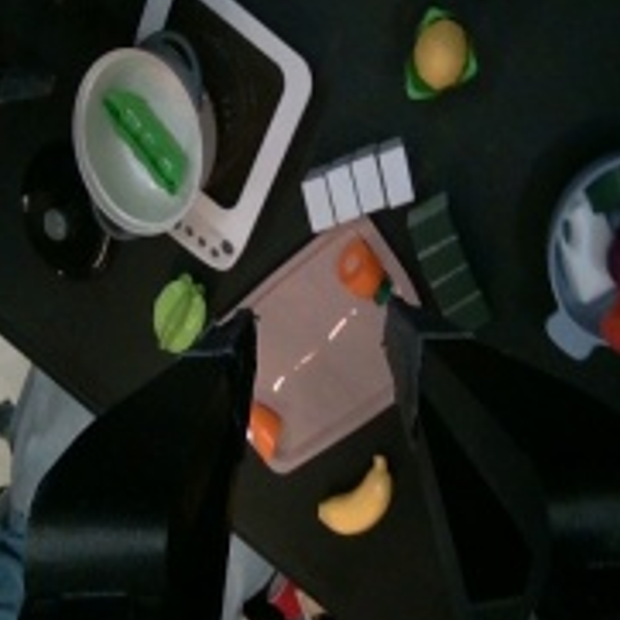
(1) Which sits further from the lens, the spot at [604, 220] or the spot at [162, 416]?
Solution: spot at [604, 220]
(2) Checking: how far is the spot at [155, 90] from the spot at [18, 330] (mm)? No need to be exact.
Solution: 329
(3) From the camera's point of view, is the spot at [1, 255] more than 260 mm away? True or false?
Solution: True.
